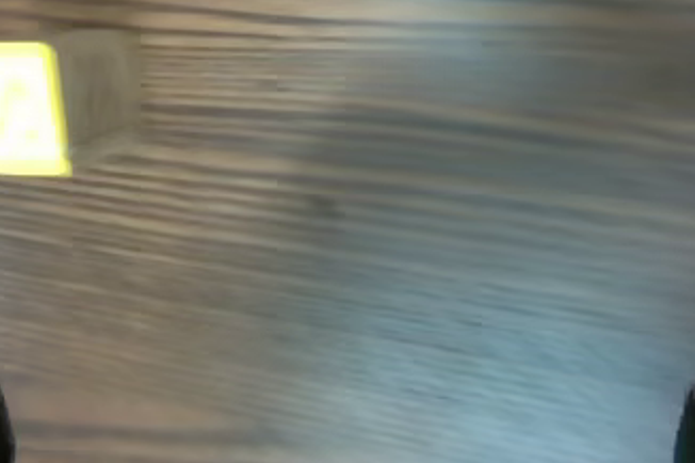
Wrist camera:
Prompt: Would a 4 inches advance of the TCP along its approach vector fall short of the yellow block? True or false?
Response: false

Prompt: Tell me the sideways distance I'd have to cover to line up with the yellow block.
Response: About 2.9 inches to the left, I think.

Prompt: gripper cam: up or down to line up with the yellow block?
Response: In the picture, up.

